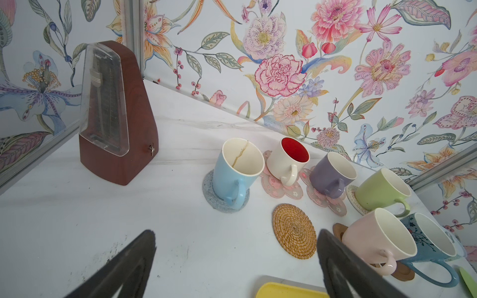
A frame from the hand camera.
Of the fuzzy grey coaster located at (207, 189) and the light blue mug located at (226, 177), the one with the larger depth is the fuzzy grey coaster.
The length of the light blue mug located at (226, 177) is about 12.0 centimeters.
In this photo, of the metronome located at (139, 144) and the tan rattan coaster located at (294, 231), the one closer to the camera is the metronome.
